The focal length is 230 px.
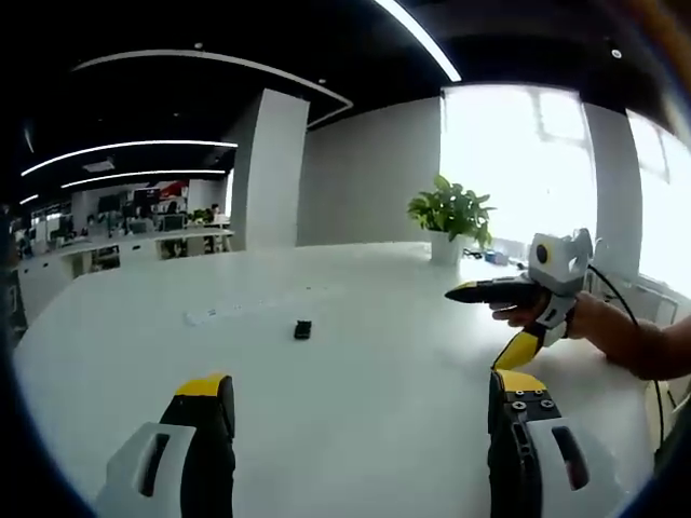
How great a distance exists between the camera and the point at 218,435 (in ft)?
0.19

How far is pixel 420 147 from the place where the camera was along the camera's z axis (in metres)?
2.29

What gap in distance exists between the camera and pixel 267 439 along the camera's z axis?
0.12 metres

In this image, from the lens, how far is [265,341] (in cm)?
26.0

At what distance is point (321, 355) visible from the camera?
9.70 inches

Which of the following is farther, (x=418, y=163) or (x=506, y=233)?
(x=418, y=163)

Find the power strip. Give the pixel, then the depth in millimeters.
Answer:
(244, 308), 345 millimeters

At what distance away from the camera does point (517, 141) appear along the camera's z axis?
1.61m

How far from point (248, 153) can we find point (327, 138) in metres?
1.71

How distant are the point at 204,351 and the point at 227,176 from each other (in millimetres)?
5945

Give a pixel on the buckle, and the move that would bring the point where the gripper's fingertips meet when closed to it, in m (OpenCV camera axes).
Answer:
[302,329], offset (-0.067, 0.027, 0.166)

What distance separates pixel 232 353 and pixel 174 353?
7.8cm

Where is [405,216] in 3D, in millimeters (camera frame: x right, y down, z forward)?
(577, -628, 2542)

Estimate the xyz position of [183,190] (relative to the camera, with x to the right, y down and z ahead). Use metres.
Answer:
(-4.220, -1.972, 4.164)

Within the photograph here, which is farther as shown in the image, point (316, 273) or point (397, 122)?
point (397, 122)

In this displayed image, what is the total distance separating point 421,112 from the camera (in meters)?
2.19

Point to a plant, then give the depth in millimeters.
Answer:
(452, 212), 798 millimeters

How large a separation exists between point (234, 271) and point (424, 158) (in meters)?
2.41

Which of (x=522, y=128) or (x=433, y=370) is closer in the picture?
(x=433, y=370)

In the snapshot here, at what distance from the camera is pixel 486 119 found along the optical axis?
1777 mm
